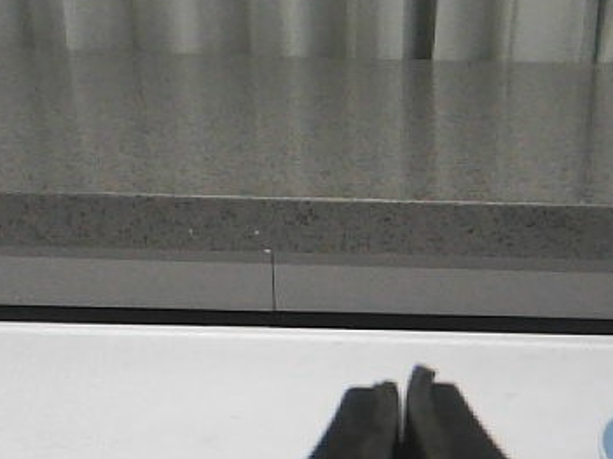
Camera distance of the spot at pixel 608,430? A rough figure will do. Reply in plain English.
Relative to the camera, the spot at pixel 608,430 sits at a depth of 0.33 m.
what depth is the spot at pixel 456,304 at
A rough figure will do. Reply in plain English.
The spot at pixel 456,304 has a depth from the camera of 0.60 m.
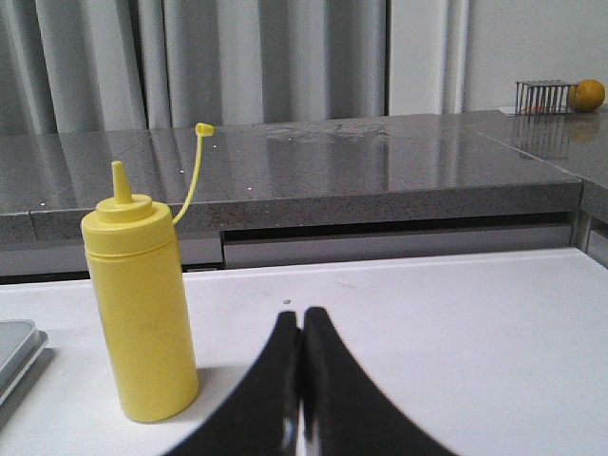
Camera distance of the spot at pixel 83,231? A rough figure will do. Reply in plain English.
Relative to the camera, the spot at pixel 83,231 sits at a depth of 0.32 m.
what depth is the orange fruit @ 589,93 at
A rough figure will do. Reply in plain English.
The orange fruit @ 589,93 has a depth from the camera of 1.01 m.
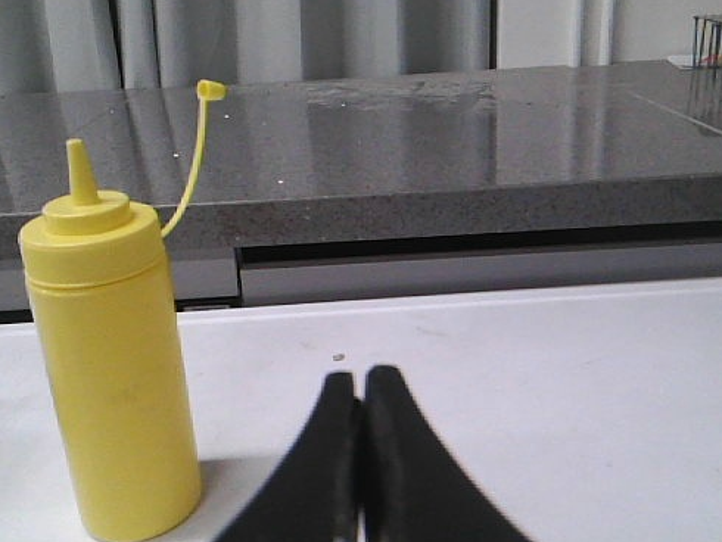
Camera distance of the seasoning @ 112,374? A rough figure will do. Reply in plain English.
Relative to the camera, the seasoning @ 112,374 sits at a depth of 0.34 m.
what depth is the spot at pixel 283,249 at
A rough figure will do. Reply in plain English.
The spot at pixel 283,249 has a depth from the camera of 0.62 m.
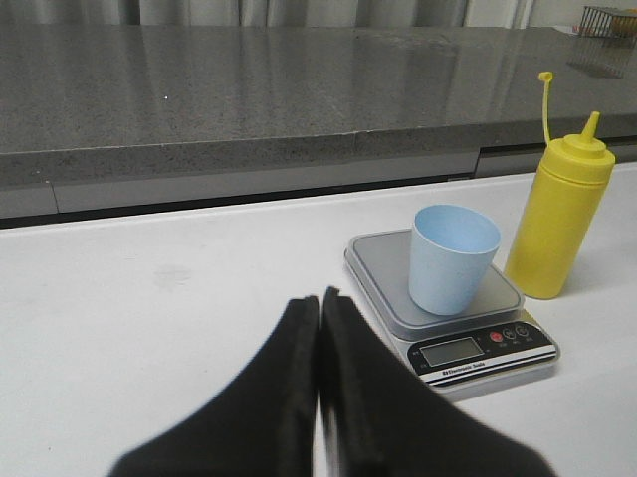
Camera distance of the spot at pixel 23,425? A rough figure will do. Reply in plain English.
Relative to the camera, the spot at pixel 23,425 sits at a depth of 0.37 m.
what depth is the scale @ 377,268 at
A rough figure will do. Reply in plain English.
The scale @ 377,268 has a depth from the camera of 0.51 m.
